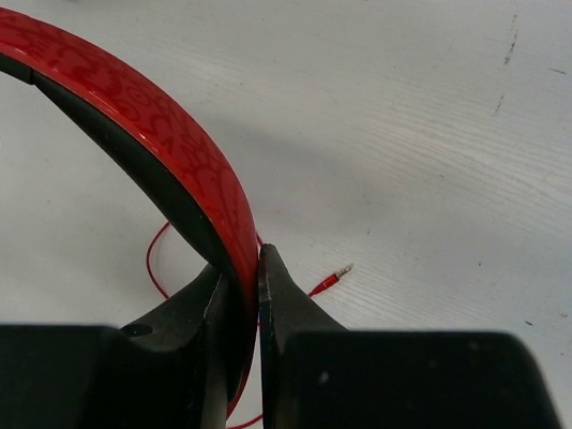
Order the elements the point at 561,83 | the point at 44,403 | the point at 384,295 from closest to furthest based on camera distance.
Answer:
the point at 44,403 → the point at 561,83 → the point at 384,295

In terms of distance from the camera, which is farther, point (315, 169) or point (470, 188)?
point (315, 169)

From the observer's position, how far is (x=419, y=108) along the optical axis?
313 mm

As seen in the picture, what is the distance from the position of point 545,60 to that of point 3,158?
0.532m

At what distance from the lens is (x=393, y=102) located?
1.045 feet

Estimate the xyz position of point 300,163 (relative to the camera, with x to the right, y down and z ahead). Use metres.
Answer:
(0.012, -0.042, 0.347)

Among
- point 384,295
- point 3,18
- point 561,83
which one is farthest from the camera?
point 384,295

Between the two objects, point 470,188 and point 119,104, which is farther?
point 470,188

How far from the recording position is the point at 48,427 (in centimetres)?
3.0

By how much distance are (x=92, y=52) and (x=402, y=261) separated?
0.906ft

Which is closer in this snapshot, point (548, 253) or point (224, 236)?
point (224, 236)

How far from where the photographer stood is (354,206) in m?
0.336

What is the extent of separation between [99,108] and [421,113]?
269mm

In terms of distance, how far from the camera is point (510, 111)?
0.963 ft

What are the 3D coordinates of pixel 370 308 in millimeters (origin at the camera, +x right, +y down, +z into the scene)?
(67, 75, 339)

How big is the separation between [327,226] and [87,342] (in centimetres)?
31.3

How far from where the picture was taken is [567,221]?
28.9 cm

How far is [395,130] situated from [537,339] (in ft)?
0.588

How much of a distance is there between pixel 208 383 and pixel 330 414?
57mm

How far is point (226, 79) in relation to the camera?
0.362 meters

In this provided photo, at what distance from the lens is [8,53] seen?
8.5cm

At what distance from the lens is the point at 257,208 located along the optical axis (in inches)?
14.33

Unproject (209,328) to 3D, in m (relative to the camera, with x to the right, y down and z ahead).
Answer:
(-0.016, 0.023, 0.086)
